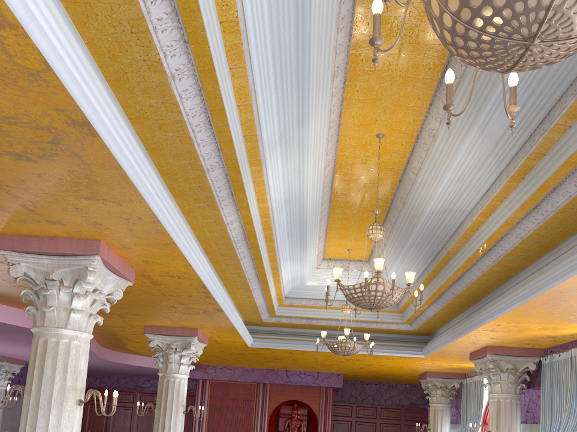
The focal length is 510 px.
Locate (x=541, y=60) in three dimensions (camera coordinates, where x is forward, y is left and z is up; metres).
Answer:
(2.01, -0.89, 0.53)

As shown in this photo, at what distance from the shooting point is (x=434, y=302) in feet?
29.8

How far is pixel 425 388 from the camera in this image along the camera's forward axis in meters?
14.3

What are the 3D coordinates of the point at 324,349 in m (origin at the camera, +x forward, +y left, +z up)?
(11.29, -0.82, -2.95)

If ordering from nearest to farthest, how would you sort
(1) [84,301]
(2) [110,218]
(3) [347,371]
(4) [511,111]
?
(4) [511,111], (2) [110,218], (1) [84,301], (3) [347,371]

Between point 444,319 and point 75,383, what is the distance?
23.9 feet

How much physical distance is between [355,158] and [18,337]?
774 cm

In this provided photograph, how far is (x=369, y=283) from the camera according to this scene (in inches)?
211

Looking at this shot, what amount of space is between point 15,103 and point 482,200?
4767 millimetres

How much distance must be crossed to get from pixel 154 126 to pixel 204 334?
6.57m

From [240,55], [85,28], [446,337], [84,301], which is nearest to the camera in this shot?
[85,28]

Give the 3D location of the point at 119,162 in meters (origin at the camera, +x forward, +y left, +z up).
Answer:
(3.70, 1.15, 0.34)

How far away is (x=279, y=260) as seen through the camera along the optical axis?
8725 mm

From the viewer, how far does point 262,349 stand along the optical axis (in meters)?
11.6

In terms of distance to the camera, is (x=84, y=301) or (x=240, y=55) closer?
(x=240, y=55)

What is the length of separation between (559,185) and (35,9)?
4.33 meters

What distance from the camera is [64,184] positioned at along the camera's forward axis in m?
4.07

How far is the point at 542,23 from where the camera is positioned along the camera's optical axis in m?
1.84

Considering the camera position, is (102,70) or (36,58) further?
(102,70)

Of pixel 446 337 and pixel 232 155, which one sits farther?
pixel 446 337

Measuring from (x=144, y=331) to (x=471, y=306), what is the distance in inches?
237

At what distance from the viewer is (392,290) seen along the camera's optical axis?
516 centimetres

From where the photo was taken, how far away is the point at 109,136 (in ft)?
11.3
